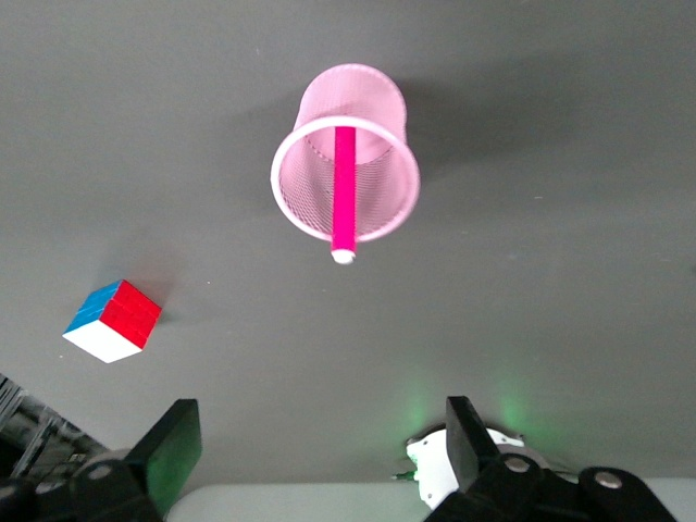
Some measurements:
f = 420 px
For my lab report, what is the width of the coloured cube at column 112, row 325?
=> 8.4 centimetres
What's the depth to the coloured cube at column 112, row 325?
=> About 43.9 centimetres.
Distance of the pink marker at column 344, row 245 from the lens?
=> 26.5 centimetres or so.
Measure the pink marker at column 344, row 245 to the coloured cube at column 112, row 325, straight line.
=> Best guess: 31.1 centimetres.
